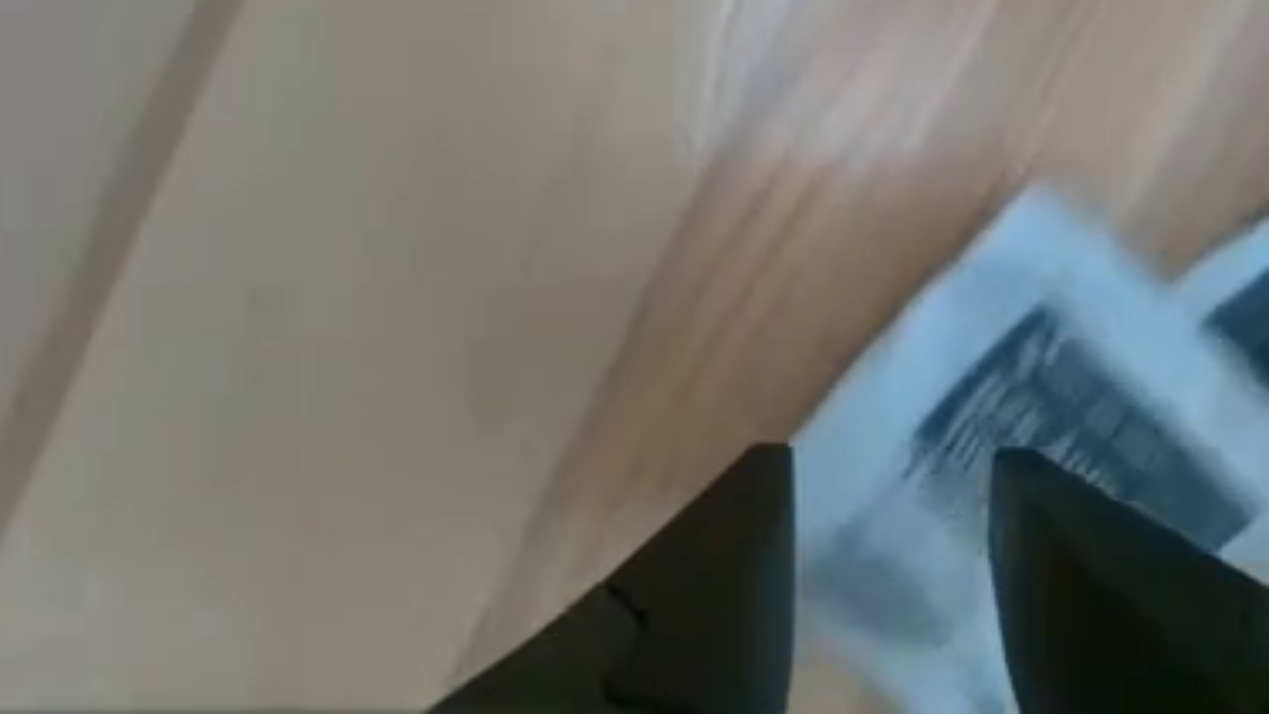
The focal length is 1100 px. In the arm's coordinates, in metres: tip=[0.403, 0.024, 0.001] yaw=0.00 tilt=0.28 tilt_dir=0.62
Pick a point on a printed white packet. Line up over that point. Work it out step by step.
Printed white packet: pixel (1010, 380)
Where the gripper would land: (869, 457)
Gap right in the picture ≈ 0.016 m
Gap up in the picture ≈ 0.007 m
Picture right, in the arm's axes = (cos(yaw), sin(yaw)) = (cos(0.00), sin(0.00)) = (1.000, 0.000)
Picture up, in the arm's axes = (-sin(yaw), cos(yaw)) = (0.000, 1.000)
Move = gap right · picture right + gap up · picture up = 0.016 · (1.000, 0.000) + 0.007 · (0.000, 1.000) = (0.016, 0.007) m
Goal = tip + move = (0.403, 0.024) + (0.016, 0.007) = (0.419, 0.031) m
Distance to move = √(0.016² + 0.007²) = 0.017 m
Lined up before moving (within 0.02 m)? 0.017 < 0.02, so yes
